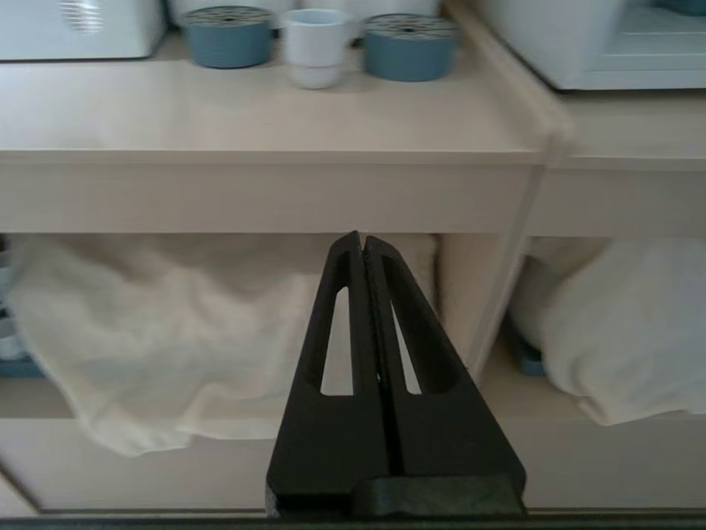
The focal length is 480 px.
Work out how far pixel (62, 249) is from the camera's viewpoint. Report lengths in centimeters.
74.9 cm.

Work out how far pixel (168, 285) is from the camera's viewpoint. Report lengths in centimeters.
72.3 cm.

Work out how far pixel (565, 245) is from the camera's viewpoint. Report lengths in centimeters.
75.5 cm.

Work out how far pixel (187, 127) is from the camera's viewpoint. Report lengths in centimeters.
48.2 cm.

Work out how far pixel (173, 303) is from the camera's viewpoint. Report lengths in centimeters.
72.7 cm.

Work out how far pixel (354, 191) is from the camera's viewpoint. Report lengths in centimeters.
49.0 cm.

